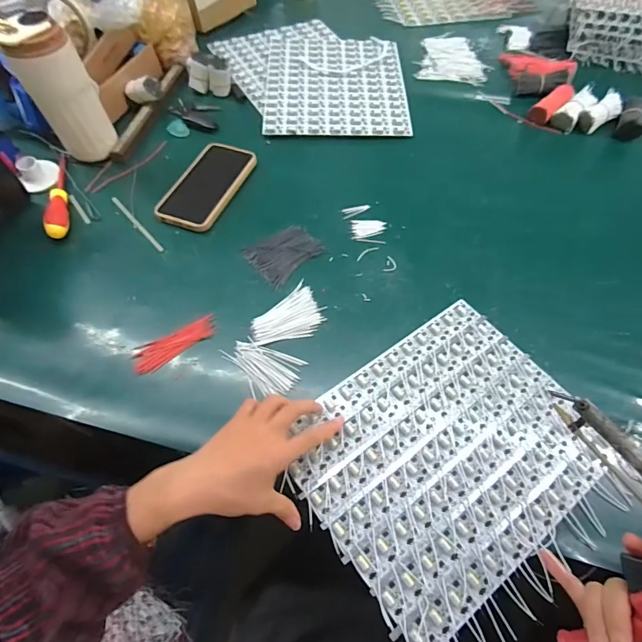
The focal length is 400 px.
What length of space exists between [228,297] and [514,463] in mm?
382

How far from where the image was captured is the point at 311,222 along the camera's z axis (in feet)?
1.921

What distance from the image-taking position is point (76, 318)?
1.693 feet

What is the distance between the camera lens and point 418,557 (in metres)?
0.332

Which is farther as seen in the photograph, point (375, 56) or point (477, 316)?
point (375, 56)

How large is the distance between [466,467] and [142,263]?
1.547ft

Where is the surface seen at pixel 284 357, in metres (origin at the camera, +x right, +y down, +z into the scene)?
(-0.040, 0.044, 0.463)

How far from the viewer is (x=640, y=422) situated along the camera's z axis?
38.7cm

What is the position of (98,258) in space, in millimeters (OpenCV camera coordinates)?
(-289, -78, 571)

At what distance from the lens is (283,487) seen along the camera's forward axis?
0.379 metres

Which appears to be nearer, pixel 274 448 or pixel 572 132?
pixel 274 448

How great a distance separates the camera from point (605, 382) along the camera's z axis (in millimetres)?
412

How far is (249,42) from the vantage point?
2.775 ft

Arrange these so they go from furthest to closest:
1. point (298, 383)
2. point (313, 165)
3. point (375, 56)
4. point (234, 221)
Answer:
point (375, 56) → point (313, 165) → point (234, 221) → point (298, 383)

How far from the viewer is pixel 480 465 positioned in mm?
373

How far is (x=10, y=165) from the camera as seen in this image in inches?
24.19

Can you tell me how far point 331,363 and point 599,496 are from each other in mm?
304

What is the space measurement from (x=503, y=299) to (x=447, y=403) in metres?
0.174

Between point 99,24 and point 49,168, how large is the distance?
0.750ft

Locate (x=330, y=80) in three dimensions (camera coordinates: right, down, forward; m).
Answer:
(0.023, -0.424, 0.767)

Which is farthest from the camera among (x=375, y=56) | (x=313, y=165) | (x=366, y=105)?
(x=375, y=56)

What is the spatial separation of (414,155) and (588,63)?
1.582 feet

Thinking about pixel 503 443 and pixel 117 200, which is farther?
pixel 117 200
